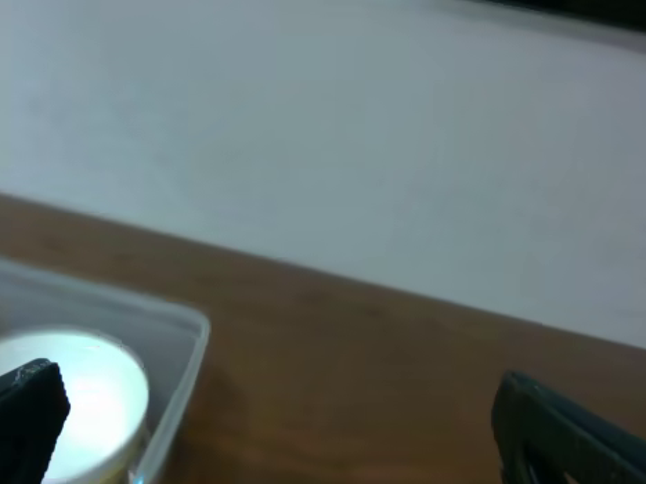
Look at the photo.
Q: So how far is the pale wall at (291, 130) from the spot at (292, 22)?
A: I get 12.3 centimetres.
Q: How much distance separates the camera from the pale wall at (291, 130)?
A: Looks like 56.2 centimetres.
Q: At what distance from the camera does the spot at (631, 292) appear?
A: That's 63.1 centimetres.
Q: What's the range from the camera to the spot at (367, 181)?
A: Estimated at 58.4 centimetres.
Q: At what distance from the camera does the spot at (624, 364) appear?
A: Looks like 60.1 centimetres.
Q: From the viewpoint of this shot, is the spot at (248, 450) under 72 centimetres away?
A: yes
